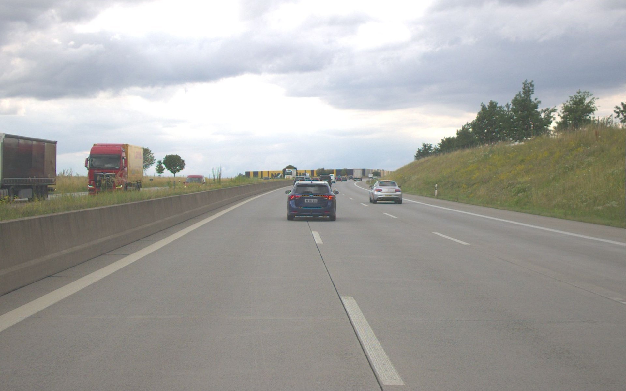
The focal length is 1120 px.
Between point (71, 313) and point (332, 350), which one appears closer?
point (332, 350)

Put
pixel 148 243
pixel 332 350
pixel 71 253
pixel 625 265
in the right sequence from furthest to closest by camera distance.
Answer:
pixel 148 243
pixel 625 265
pixel 71 253
pixel 332 350

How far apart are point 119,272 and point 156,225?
36.4 ft

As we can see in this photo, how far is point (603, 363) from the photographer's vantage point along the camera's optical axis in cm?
940

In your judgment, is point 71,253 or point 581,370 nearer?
point 581,370

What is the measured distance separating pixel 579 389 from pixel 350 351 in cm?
235

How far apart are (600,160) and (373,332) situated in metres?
61.3

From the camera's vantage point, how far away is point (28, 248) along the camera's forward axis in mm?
15589

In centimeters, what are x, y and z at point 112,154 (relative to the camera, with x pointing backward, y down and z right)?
(-7984, -266, -1416)

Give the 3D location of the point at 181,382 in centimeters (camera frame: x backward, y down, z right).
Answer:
(-832, 141, -96)

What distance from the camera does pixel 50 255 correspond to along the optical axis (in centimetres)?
1688

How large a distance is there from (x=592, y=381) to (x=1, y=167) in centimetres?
5584

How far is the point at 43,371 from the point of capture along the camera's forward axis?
8838mm

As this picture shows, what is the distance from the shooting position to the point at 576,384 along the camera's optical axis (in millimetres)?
8428

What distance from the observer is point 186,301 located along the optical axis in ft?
45.4

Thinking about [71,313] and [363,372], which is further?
[71,313]

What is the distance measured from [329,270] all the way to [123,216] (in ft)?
23.4

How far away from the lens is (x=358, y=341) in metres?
10.5

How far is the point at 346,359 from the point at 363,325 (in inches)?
82.2

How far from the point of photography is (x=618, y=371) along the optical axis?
29.7 feet

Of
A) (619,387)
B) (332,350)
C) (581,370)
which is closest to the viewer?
(619,387)

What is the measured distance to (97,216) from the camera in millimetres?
21098

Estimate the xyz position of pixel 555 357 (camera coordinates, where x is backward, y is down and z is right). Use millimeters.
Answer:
(-9706, 1433, 2128)
